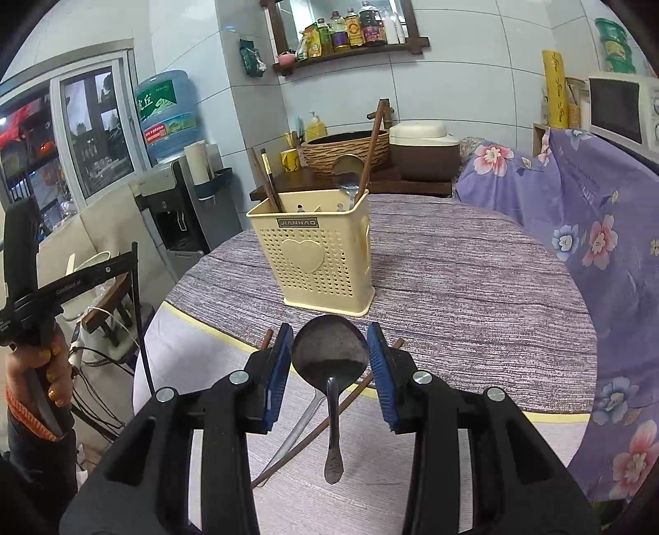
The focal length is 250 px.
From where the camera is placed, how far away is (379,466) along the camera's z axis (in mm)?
172

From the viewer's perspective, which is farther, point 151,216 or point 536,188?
point 151,216

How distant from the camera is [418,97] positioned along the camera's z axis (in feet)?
3.09

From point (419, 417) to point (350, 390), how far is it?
0.688 ft

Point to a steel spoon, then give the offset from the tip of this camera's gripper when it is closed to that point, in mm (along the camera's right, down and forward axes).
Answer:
(330,350), offset (-1, 1, -21)

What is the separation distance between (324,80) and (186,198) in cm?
86.9

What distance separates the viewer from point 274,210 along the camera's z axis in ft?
1.13

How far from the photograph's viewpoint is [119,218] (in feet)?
2.76

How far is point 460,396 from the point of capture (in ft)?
0.21

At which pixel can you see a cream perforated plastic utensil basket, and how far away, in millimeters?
[325,264], 302 millimeters

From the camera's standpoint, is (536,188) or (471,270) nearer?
(471,270)

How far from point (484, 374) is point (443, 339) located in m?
0.07

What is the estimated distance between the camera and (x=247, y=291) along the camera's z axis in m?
0.43

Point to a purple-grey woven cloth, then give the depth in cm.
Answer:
(474,288), 32.8 cm

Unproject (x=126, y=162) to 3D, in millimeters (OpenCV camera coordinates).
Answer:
(-998, -505, 859)

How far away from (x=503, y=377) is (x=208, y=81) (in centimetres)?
130.8

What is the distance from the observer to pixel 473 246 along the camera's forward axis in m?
0.41

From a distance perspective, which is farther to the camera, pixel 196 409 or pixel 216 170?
pixel 216 170

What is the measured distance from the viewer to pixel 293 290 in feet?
1.19

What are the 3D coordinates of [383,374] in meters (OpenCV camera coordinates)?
(0.019, 0.040, 0.085)
